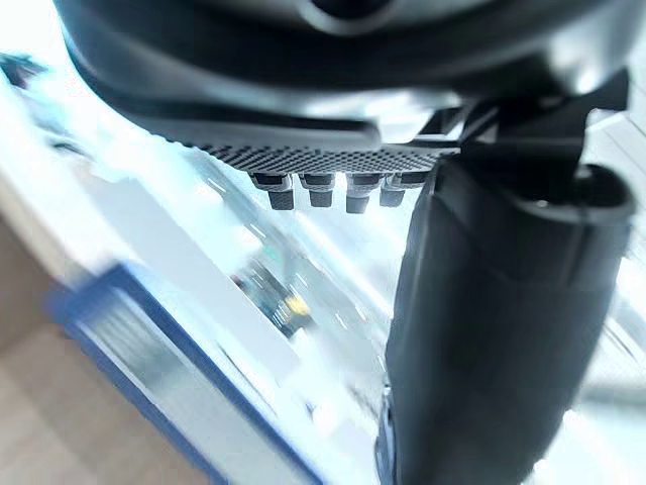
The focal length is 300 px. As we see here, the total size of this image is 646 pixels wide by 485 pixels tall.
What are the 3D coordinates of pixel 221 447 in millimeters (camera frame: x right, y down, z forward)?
(-86, 141, 226)

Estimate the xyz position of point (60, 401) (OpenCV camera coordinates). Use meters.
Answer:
(-0.427, 0.220, 0.460)

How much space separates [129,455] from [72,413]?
4.29 inches

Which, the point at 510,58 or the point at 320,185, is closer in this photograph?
the point at 510,58

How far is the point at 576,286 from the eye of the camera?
0.145 feet

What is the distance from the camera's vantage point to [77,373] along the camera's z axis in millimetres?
479

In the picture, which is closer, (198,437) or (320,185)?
(320,185)

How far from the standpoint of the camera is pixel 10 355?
453 millimetres

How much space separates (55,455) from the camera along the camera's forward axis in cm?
43.8

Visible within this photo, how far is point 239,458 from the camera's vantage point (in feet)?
0.754

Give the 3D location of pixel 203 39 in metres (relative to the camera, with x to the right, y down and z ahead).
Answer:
(-0.018, -0.029, 0.040)

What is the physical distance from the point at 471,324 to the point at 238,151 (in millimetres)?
61

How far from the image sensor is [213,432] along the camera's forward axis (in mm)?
225

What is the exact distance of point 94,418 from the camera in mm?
467

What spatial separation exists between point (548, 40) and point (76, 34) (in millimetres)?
64

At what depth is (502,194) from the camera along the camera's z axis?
43 mm

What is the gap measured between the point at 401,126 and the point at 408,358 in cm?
4.3

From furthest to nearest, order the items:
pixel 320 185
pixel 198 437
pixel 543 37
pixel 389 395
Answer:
pixel 198 437 > pixel 320 185 > pixel 389 395 > pixel 543 37

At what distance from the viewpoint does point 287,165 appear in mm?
89

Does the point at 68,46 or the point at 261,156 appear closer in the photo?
the point at 68,46

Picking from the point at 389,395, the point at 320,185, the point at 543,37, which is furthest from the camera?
the point at 320,185

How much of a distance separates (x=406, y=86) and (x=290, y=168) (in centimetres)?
5.5

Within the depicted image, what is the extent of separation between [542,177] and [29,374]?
681 mm
